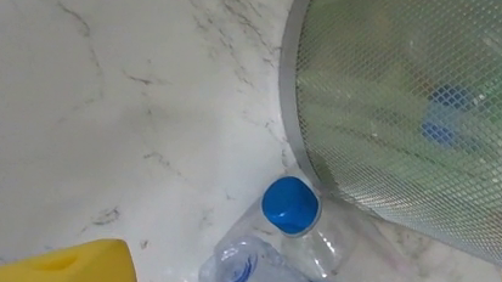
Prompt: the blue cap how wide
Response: 3.4 centimetres

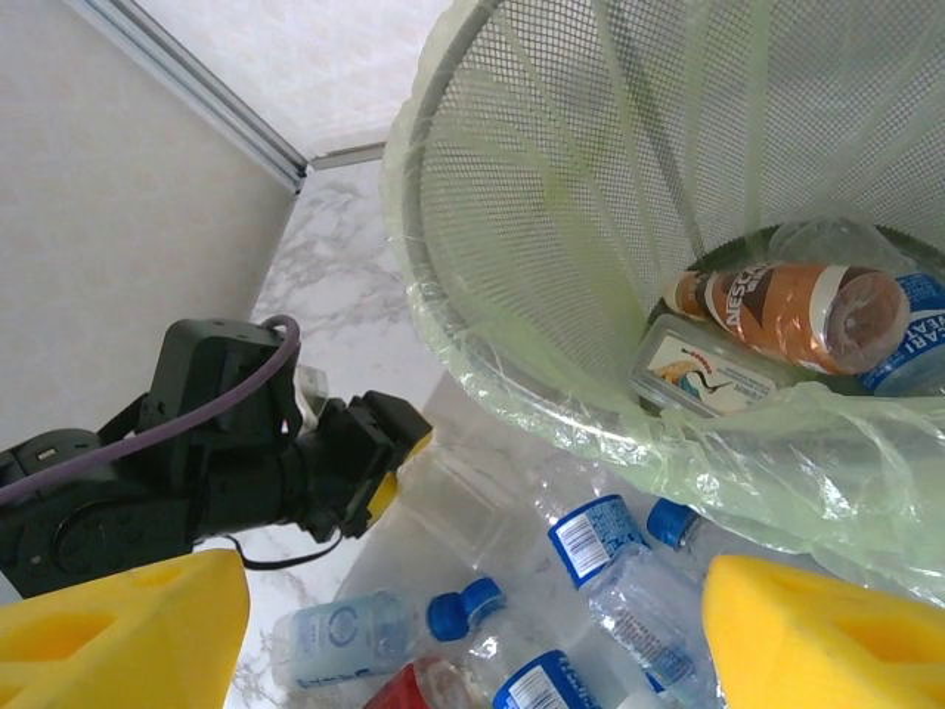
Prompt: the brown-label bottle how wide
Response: 5.4 centimetres

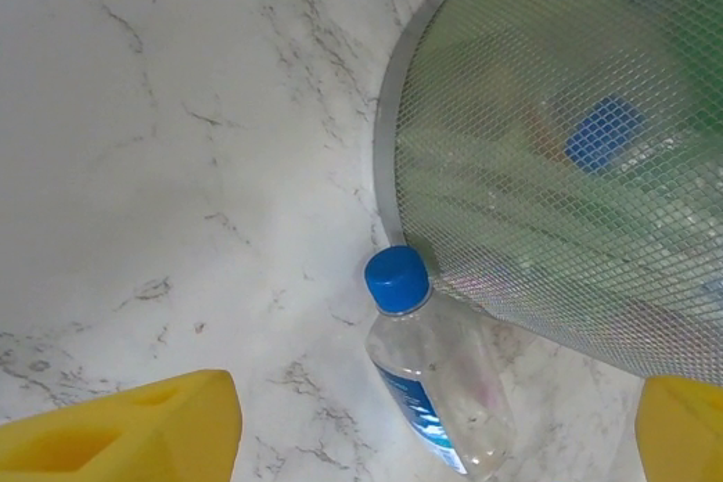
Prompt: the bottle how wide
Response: 6.1 centimetres

